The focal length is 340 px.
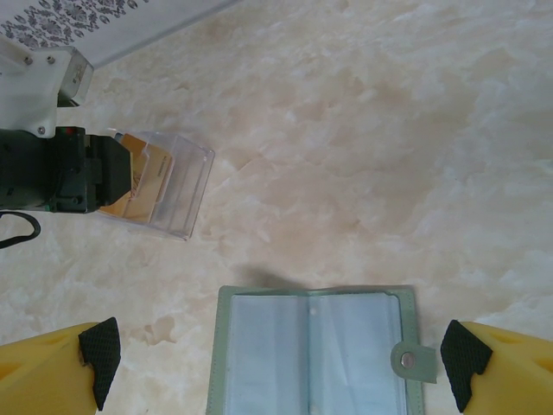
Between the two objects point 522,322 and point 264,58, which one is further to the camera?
point 264,58

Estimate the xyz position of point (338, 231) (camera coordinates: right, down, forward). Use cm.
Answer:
(5.4, 1.7, 29.7)

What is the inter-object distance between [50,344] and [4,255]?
56.7 centimetres

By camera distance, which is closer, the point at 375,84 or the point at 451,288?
the point at 451,288

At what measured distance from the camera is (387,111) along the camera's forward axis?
0.313 m

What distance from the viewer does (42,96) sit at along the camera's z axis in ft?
0.794

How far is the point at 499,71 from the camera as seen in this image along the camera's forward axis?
0.921 feet

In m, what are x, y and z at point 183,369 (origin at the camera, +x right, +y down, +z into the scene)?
(-0.087, 0.149, 0.317)

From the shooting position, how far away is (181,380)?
1.031 ft

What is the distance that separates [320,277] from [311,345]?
56mm

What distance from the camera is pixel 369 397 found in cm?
23.8

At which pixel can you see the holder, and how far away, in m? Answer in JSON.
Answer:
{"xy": [311, 347], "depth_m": 0.267}

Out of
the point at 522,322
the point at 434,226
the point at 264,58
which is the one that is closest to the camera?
the point at 522,322

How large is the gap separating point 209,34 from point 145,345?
404mm

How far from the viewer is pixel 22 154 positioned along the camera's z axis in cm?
22.4

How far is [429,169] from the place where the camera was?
0.918 feet

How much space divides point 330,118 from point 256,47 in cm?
15.9

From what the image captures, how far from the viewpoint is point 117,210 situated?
357mm
